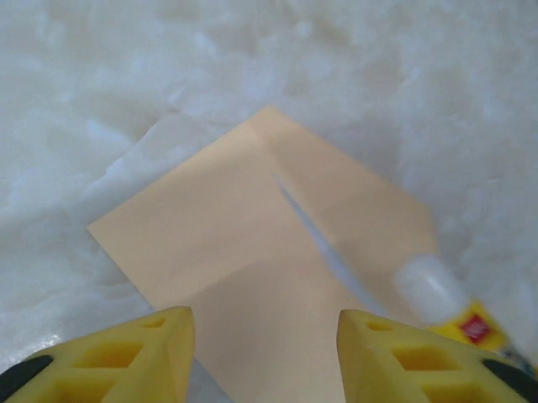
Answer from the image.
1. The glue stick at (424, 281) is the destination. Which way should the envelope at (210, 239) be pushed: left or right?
right
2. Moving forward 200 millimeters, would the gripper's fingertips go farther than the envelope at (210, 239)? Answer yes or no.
Yes.
